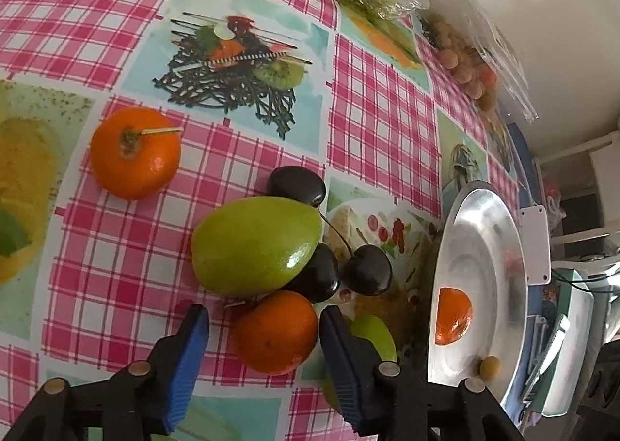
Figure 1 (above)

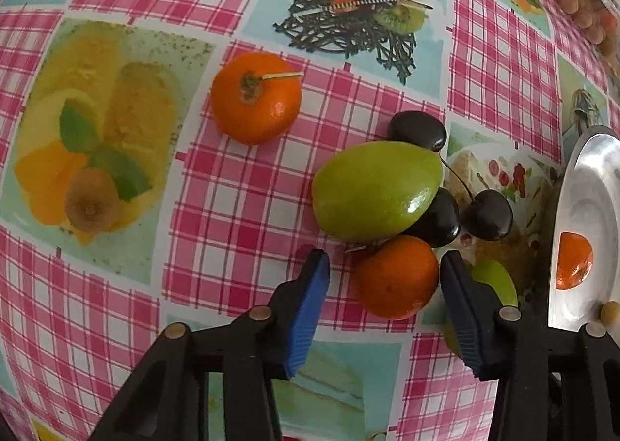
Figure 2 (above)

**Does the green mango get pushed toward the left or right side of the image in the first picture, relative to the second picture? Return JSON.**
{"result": "left"}

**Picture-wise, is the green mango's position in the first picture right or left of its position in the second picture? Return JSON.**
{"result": "left"}

